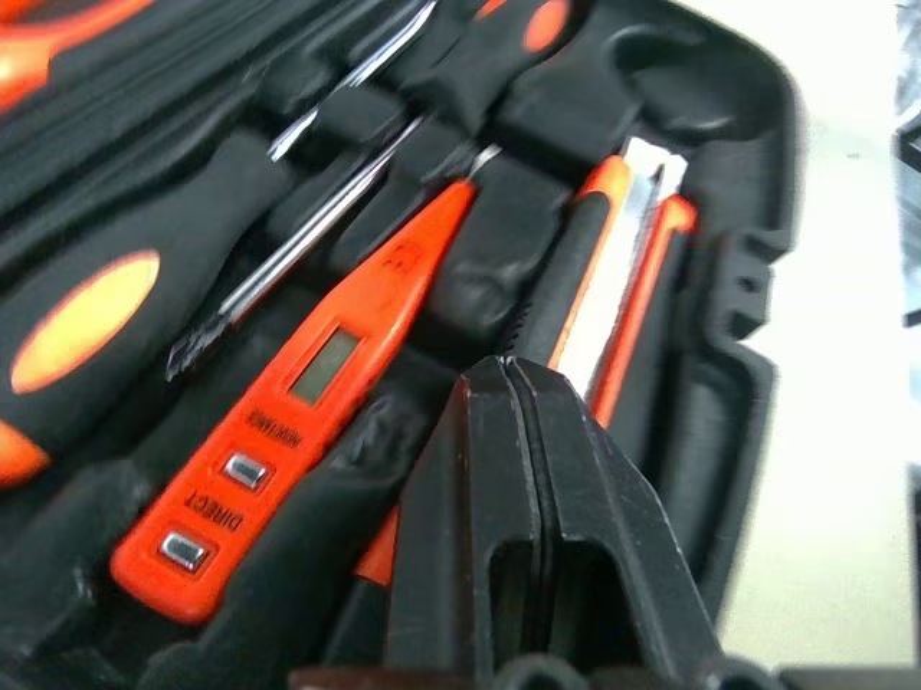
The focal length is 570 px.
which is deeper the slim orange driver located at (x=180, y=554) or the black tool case The black tool case
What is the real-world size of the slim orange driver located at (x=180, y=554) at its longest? 9.2 cm
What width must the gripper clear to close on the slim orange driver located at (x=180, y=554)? 1.6 cm
